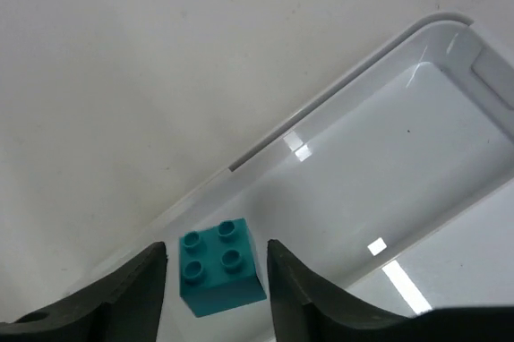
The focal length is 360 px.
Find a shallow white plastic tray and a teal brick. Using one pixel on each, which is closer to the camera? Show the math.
Shallow white plastic tray: pixel (395, 160), depth ≈ 19.6 cm
Teal brick: pixel (218, 271), depth ≈ 13.6 cm
Depths: 13.6 < 19.6
Closer: teal brick
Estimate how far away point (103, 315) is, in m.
0.08
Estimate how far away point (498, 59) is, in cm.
15.8
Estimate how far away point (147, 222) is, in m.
0.25
